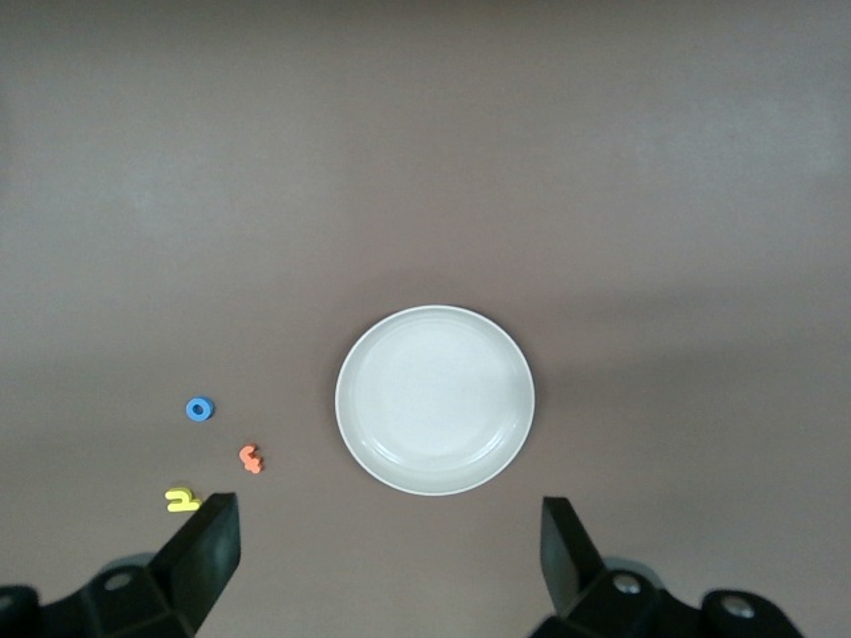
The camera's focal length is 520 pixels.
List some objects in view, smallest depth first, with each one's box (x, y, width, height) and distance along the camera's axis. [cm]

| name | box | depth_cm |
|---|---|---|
| white plate | [335, 306, 200, 190] | 53.3 |
| blue ring | [185, 396, 29, 27] | 53.3 |
| orange plastic number | [239, 444, 24, 31] | 53.9 |

